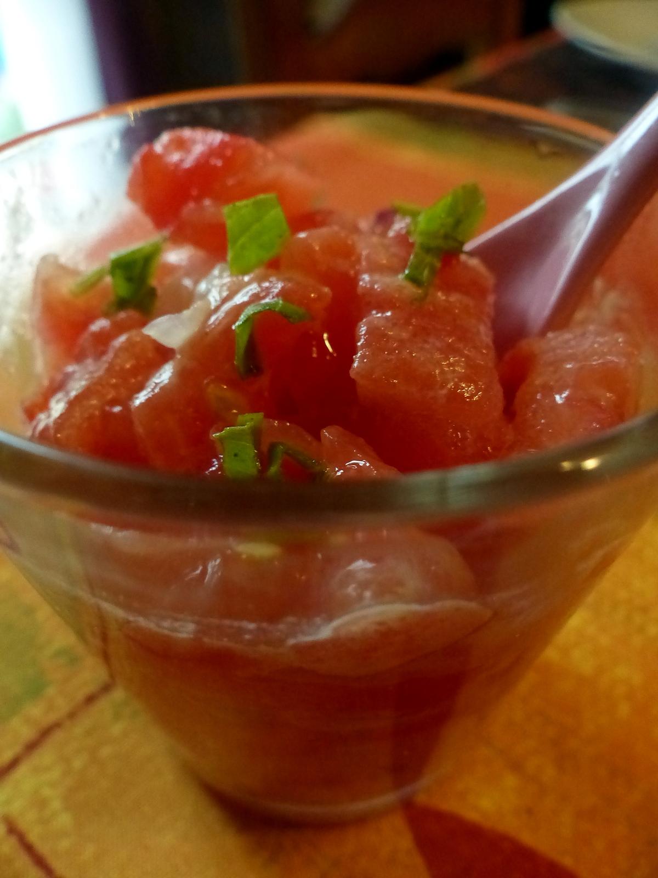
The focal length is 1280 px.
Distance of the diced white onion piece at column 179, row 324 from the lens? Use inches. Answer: 5.9 inches
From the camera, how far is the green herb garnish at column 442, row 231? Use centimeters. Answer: 15.6 centimeters
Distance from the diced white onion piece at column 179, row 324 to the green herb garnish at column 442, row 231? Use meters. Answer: 0.034 meters
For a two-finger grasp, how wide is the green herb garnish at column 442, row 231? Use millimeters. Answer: 9 millimeters
